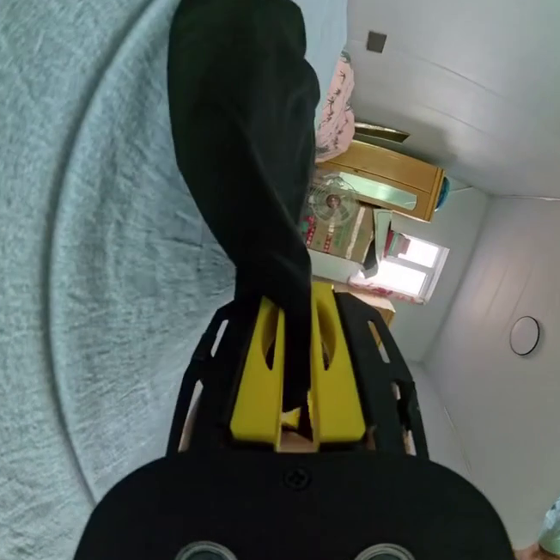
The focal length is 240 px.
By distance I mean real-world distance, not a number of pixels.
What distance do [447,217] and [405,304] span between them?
4.749 ft

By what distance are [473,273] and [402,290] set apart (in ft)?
3.663

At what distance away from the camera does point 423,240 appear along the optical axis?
3.100 m

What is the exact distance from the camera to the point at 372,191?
2709 millimetres

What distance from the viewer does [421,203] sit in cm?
248.4

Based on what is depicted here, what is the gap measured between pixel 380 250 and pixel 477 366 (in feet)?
6.143

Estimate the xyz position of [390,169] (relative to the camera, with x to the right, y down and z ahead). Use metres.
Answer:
(1.263, -1.299, 2.484)

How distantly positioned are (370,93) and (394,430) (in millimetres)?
2288

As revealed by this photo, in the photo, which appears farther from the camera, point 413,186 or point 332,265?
point 332,265

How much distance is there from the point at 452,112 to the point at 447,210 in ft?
6.271

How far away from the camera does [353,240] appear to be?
268.8 cm

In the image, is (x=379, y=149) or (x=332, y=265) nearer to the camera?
(x=379, y=149)

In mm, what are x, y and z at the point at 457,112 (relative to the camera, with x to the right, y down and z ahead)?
(1310, -1302, 1271)

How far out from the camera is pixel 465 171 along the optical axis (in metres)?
2.245

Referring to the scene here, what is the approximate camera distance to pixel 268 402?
0.223 feet

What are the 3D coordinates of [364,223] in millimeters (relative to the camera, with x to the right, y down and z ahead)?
(961, -651, 2630)

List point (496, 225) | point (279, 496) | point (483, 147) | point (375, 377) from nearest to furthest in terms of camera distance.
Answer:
point (279, 496) < point (375, 377) < point (483, 147) < point (496, 225)

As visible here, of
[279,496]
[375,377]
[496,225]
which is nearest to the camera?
[279,496]

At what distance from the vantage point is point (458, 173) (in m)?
2.412

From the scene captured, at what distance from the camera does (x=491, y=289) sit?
2300mm

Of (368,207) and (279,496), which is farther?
(368,207)

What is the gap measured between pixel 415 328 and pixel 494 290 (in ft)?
4.823

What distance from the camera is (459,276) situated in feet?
10.179
